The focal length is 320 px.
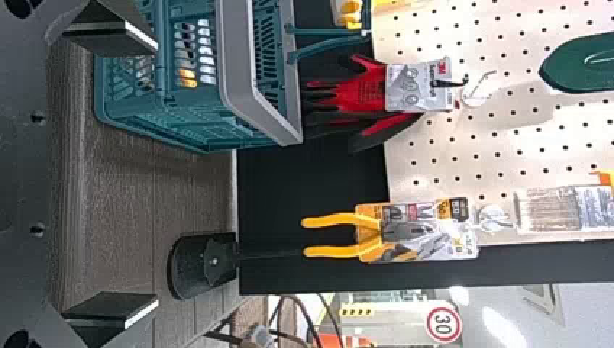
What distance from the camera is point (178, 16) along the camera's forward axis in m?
0.280

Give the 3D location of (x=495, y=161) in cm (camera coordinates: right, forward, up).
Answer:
(26.7, 45.4, 1.6)

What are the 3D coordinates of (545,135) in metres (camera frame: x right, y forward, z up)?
(0.333, 0.445, 0.053)

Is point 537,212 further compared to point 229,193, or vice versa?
point 229,193

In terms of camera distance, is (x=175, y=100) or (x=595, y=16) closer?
(x=175, y=100)

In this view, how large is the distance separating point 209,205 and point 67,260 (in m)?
0.235

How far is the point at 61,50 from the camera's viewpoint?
0.847 feet

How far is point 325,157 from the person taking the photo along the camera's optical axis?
0.531 metres

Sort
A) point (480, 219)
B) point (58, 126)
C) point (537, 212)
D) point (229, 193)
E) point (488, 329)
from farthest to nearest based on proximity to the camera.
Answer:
point (488, 329) → point (229, 193) → point (480, 219) → point (537, 212) → point (58, 126)

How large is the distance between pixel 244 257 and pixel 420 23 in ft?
1.499

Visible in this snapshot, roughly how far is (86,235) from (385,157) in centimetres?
38.1

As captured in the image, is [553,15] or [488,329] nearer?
[553,15]

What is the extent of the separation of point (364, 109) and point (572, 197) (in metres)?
0.263

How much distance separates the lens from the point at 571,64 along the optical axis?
356 mm

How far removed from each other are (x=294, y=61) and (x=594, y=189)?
14.97 inches

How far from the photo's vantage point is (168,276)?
36.2 centimetres

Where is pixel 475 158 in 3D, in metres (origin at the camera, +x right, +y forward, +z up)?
(0.242, 0.462, 0.020)

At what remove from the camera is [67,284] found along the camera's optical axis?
245mm

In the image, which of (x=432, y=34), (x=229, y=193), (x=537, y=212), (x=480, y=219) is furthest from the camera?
(x=229, y=193)

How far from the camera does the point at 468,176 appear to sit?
45.7 centimetres

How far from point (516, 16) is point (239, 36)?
0.443 metres

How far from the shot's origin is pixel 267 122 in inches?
12.53

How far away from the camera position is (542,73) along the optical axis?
366 mm
